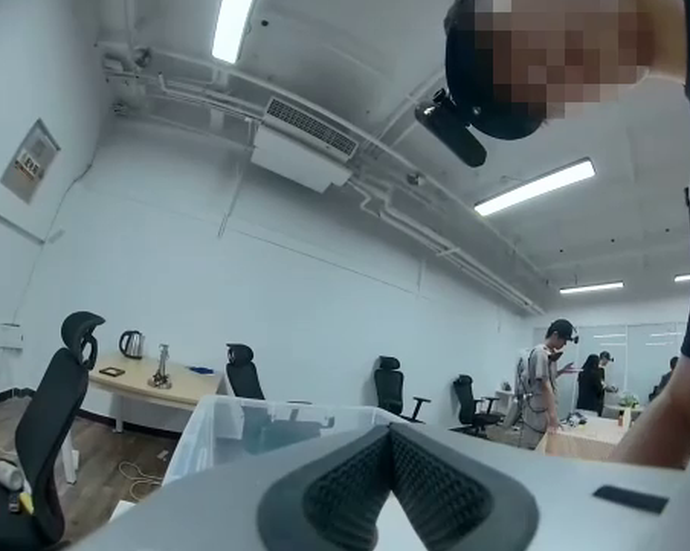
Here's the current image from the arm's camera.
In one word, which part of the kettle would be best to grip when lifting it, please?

Handle

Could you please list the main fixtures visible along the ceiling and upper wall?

Lights, pipes and an air-conditioning unit

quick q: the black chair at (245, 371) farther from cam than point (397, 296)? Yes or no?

No.

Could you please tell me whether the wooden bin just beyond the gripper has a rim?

The bin just beyond the gripper does have a rim, but it is made of clear plastic rather than wood.

